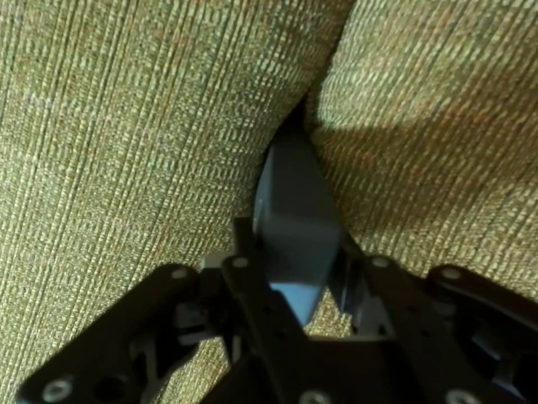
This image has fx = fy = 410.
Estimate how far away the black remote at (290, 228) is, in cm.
14.9
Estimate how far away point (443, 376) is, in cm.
7.4
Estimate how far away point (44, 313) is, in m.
0.234
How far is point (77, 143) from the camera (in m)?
0.195
